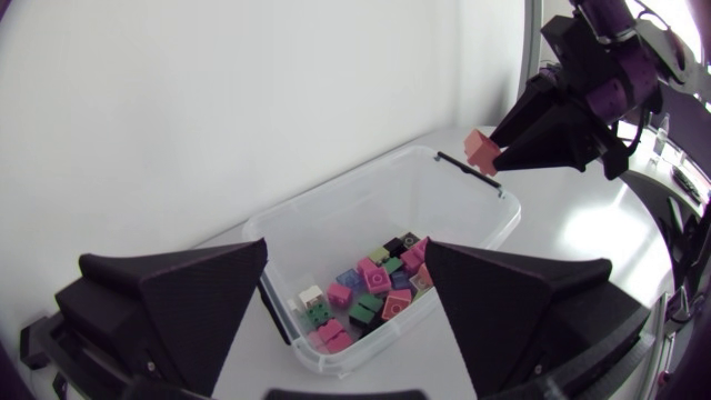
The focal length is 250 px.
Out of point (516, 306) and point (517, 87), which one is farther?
point (517, 87)

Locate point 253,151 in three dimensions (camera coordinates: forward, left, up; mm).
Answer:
(486, 185, 60)

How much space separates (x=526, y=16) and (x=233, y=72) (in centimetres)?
93.0

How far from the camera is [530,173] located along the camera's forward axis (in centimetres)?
56.4

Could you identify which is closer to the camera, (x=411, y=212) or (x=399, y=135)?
(x=411, y=212)

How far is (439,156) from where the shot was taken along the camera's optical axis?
337 millimetres

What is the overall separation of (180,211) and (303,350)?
41.6cm

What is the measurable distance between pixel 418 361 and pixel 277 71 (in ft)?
1.76

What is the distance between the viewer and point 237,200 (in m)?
0.51

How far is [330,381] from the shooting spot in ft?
0.83

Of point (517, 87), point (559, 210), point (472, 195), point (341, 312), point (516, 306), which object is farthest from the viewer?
point (517, 87)

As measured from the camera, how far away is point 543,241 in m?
0.38

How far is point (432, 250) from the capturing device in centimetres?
9.9

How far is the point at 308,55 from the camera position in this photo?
462 millimetres

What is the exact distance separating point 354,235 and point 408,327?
0.20 m

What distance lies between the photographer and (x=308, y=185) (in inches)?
24.01

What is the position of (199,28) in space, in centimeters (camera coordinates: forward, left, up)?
(31.4, 24.5, 25.7)

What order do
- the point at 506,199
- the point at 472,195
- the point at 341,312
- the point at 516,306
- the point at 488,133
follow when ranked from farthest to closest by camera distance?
the point at 488,133 → the point at 341,312 → the point at 472,195 → the point at 506,199 → the point at 516,306

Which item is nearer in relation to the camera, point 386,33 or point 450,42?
point 386,33

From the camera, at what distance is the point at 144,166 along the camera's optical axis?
0.35m

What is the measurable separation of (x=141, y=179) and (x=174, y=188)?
0.07 meters

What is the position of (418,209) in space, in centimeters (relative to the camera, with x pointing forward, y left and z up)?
(40.4, -12.1, -4.7)

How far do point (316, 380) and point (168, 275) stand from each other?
1.049ft
